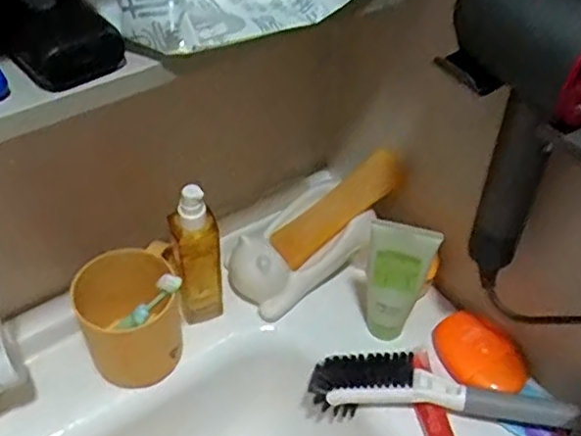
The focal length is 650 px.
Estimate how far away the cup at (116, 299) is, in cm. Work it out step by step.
Opposite edges: (114, 249), (146, 387)
Physical size ≈ 12.4 cm
Apparent size = sqrt((146 - 114)^2 + (387 - 249)^2) = 142 px
Distance = focal length * physical size / apparent size = 650 * 12.4 / 142 = 56.8 cm
